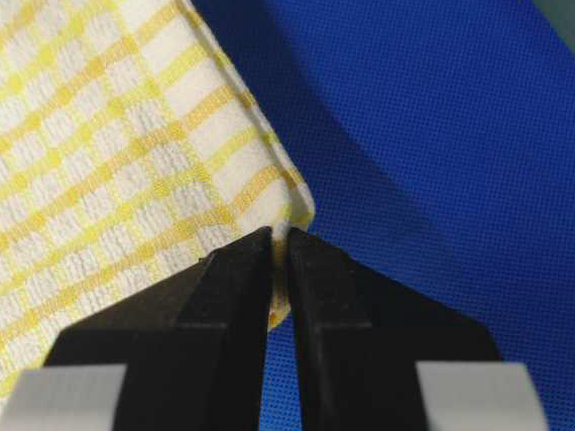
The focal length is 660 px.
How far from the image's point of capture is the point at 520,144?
214 mm

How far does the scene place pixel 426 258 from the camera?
20.9 cm

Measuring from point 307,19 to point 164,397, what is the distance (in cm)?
18.0

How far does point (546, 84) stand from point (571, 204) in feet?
0.136

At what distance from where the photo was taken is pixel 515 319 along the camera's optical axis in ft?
0.667

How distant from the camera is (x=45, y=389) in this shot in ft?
0.241

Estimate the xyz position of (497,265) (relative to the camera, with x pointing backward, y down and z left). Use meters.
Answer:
(-0.207, 0.016, -0.066)

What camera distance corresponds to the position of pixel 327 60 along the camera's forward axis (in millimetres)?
225

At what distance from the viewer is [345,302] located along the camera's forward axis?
0.100m

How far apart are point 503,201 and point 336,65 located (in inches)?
2.82

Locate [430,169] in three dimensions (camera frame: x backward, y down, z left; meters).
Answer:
(-0.214, -0.015, -0.047)

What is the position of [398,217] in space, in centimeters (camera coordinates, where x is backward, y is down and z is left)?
(-21.2, 0.1, -3.6)

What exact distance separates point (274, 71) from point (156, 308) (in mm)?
144

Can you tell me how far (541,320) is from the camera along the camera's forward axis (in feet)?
0.663

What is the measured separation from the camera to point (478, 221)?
0.688 feet

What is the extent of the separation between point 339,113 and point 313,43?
0.088 ft

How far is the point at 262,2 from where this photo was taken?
0.758ft
